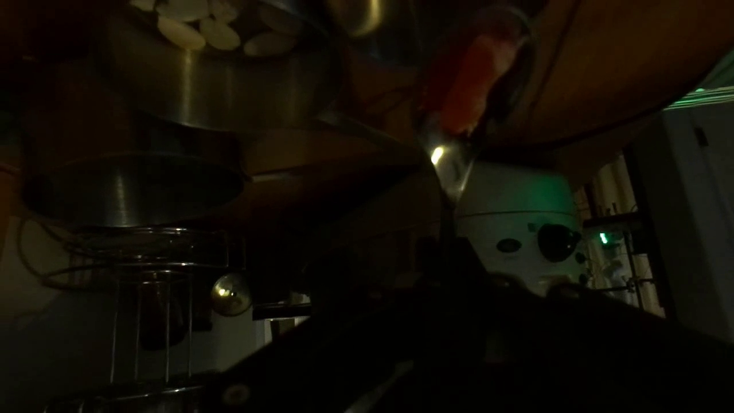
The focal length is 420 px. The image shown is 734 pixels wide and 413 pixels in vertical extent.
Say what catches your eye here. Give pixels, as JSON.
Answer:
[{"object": "silver spoon", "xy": [453, 163]}]

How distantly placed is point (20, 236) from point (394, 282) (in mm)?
339

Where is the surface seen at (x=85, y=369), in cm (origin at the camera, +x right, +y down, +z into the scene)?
(-27.6, 15.6, 40.9)

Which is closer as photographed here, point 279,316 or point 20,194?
point 20,194

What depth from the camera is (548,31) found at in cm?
16.3

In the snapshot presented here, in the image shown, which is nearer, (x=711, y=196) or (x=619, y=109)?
(x=619, y=109)

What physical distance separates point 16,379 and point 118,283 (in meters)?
0.119

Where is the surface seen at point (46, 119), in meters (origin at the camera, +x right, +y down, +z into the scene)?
(-0.113, -0.031, 0.147)

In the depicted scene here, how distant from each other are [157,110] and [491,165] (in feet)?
0.663

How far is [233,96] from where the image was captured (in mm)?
159

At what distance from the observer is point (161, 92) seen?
0.485 ft

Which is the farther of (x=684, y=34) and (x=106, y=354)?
(x=106, y=354)

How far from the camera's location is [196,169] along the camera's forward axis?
0.207 metres

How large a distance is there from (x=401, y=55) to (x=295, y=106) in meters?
0.047

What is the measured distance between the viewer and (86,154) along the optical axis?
0.468ft

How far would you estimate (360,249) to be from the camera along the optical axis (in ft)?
0.990

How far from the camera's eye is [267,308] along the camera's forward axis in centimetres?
46.8

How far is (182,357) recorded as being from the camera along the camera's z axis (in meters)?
0.461
